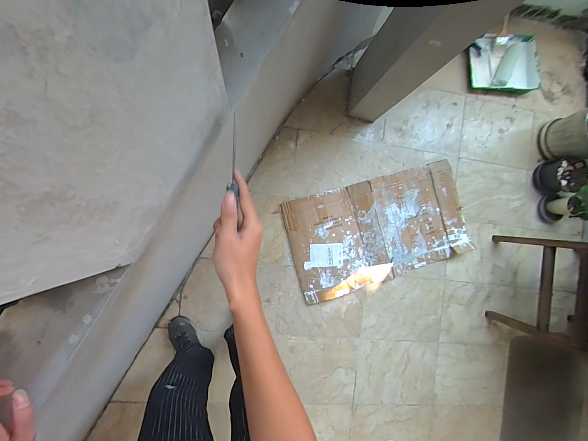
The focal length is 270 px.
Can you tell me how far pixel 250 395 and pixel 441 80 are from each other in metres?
1.49

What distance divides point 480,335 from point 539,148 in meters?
0.97

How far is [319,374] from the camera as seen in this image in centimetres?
123.9

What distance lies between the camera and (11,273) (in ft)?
0.57

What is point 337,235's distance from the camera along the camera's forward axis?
4.003 feet

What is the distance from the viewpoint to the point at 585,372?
133.4 cm

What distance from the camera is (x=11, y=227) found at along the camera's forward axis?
0.499 feet

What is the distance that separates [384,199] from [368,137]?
30.1 cm

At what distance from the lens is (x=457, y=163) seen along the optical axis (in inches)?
51.76

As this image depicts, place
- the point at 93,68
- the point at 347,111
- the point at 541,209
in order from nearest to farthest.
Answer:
the point at 93,68
the point at 347,111
the point at 541,209

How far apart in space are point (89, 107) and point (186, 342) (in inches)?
44.18

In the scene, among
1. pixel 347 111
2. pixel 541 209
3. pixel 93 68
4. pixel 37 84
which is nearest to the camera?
pixel 37 84

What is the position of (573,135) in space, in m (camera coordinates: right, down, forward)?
(1.196, -0.363, 1.160)

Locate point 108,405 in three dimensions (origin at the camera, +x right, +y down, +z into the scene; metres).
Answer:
(-0.738, 0.738, 1.084)

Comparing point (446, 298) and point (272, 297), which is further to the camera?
point (446, 298)

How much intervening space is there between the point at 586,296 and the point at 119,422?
1.82m

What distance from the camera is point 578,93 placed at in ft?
4.60

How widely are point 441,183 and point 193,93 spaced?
1.30 meters

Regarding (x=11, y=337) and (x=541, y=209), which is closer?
(x=11, y=337)

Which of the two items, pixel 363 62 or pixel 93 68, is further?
pixel 363 62

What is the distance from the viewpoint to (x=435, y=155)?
1302 mm

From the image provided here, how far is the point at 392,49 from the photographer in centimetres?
82.9

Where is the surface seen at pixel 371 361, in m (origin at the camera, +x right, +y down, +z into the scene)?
(0.363, 0.663, 1.275)
